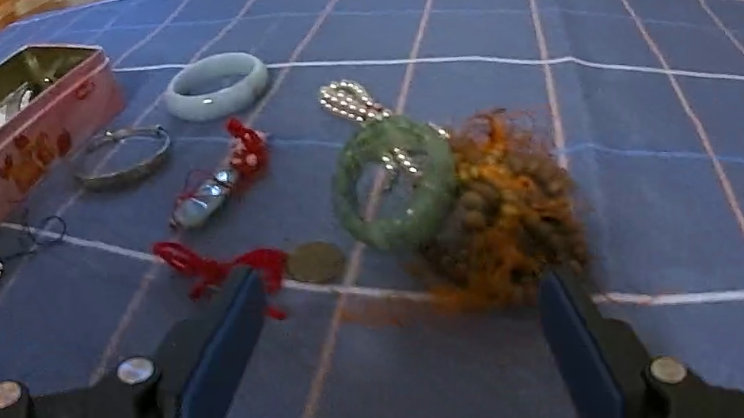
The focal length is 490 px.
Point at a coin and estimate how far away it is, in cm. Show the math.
Pixel: (315, 264)
Endpoints: (288, 259), (345, 265)
Apparent size = √((345 - 288)² + (265 - 259)²) = 57 px
Actual size ≈ 2.4 cm
Depth = focal length · actual size / apparent size = 490 · 2.4 / 57 = 20.6 cm
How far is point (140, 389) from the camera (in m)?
0.07
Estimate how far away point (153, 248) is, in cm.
18.8
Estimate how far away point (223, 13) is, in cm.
44.1
